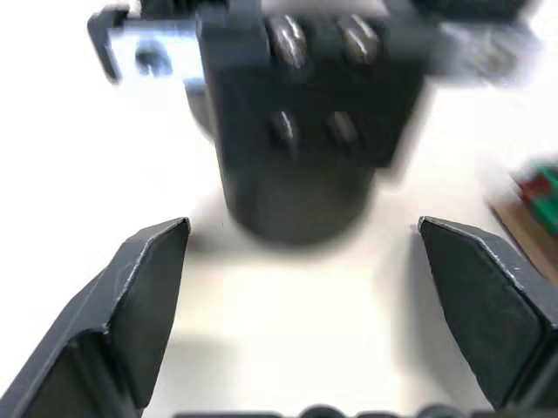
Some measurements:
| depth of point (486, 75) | 0.067 metres |
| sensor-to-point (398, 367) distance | 0.080 metres |
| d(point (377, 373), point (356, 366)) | 0.005 metres |
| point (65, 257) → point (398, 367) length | 0.094 metres |
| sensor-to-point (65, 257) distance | 0.097 metres |
